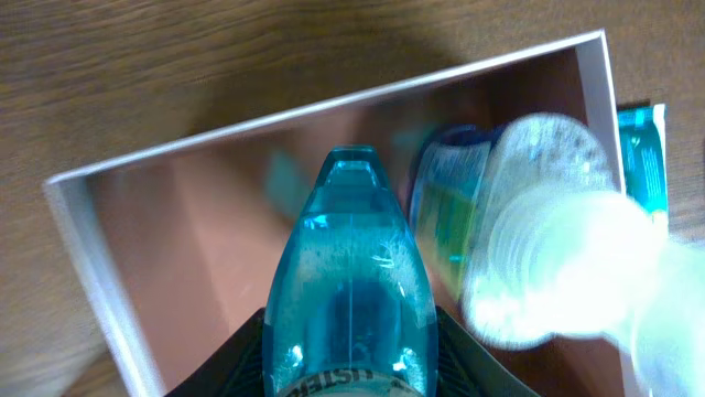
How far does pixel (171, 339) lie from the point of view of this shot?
22.7 cm.
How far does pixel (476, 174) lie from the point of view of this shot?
12.4 cm.
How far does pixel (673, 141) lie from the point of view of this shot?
22.6 cm.
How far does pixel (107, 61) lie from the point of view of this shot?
19.9 cm.
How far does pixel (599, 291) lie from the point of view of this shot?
9.7 cm.
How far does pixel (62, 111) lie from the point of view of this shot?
20.1 cm.
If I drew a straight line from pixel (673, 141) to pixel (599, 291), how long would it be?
19.8 cm.
